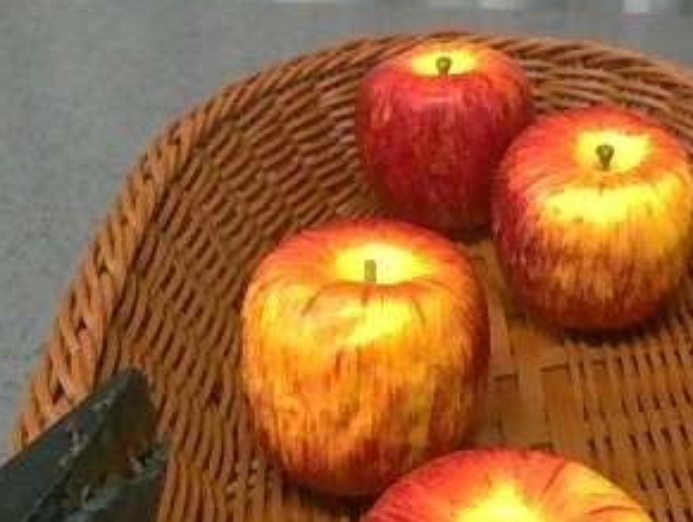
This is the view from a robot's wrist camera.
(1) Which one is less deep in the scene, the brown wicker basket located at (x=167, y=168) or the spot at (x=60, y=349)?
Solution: spot at (x=60, y=349)
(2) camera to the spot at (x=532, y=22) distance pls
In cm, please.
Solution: 62
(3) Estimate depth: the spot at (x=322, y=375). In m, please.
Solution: 0.24
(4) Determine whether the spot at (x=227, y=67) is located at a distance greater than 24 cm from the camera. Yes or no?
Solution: yes
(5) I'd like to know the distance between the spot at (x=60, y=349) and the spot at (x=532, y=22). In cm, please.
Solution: 46
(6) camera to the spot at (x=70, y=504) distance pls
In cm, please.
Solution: 8
